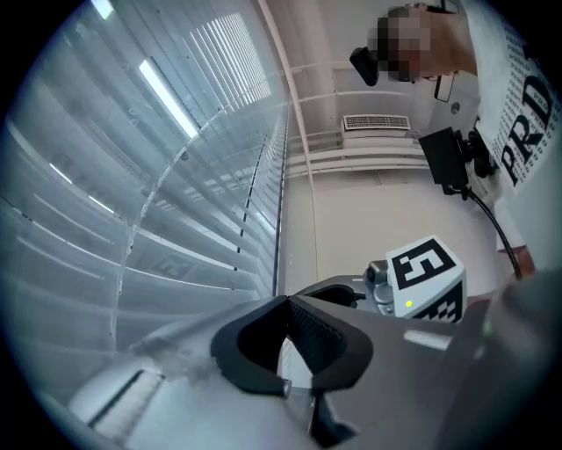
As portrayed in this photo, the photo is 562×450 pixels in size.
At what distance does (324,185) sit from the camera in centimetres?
228.8

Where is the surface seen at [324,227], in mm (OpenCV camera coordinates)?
(629, 28, 1969)

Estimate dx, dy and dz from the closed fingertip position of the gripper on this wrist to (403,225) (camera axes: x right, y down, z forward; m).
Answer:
(1.851, -0.052, 1.526)

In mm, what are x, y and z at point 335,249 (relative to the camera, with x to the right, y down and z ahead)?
(733, 338, 1792)

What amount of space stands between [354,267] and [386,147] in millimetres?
1873

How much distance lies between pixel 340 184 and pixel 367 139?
34.45 inches

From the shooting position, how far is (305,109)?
66.59 inches

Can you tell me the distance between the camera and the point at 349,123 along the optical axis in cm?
142.8

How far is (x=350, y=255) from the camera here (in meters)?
1.70

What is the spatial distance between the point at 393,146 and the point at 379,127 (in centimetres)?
40.6

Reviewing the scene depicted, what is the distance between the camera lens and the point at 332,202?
2.11 meters

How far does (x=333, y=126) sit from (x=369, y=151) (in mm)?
789

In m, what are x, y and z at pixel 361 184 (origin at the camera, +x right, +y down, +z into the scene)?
(1.397, -0.740, 2.118)

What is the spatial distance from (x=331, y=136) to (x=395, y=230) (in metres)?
1.86

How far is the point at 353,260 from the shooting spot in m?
1.66

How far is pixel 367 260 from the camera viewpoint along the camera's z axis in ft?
5.27

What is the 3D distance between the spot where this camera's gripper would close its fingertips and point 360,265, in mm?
1886

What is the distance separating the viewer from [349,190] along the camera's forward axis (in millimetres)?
2126

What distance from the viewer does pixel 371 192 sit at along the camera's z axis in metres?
1.99

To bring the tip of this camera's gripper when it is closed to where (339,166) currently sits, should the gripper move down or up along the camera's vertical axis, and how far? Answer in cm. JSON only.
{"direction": "up", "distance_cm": 98.2}

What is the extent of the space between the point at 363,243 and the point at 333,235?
460 mm
